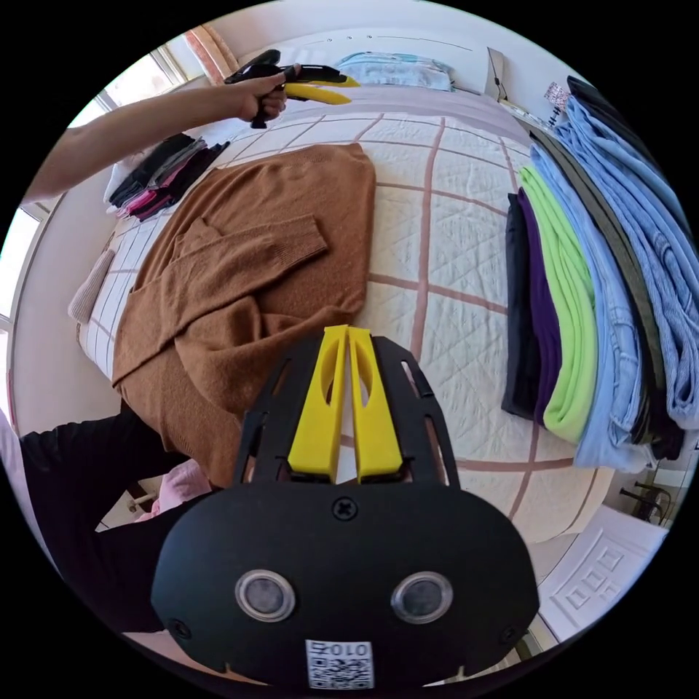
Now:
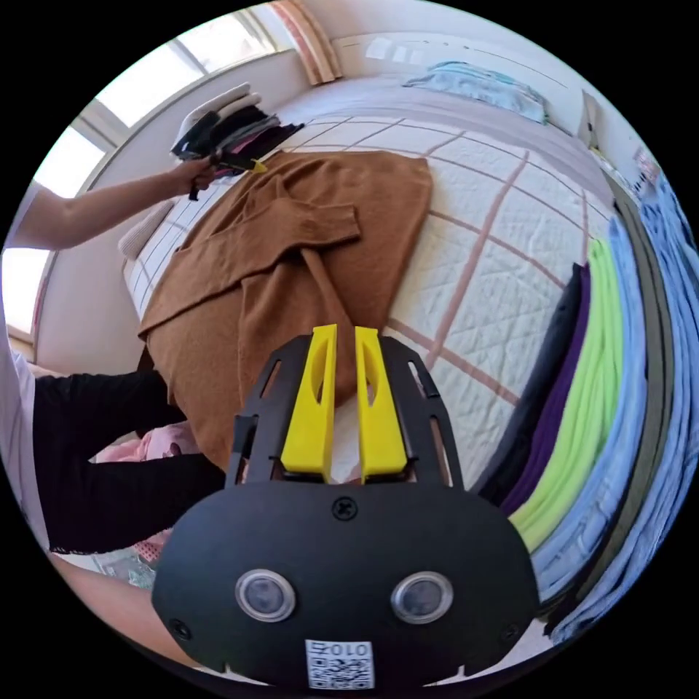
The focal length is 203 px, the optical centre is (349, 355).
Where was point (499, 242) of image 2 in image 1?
[443, 194]
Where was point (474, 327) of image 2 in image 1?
[447, 262]
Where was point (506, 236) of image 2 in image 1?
[446, 188]
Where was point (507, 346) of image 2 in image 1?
[480, 269]
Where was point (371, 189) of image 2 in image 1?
[316, 177]
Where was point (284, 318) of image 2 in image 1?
[272, 303]
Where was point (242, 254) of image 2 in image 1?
[205, 264]
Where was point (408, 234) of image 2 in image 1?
[364, 204]
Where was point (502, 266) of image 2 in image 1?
[451, 211]
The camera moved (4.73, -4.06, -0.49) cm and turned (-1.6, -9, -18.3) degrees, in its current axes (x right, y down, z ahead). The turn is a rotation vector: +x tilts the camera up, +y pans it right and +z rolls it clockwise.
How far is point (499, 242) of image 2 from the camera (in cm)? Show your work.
In image 1: (443, 194)
Lens distortion: too large to triangulate
Depth by eye ≈ 20.1 cm
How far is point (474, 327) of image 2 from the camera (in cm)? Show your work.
In image 1: (447, 262)
Lens distortion: too large to triangulate
Depth by eye ≈ 19.5 cm
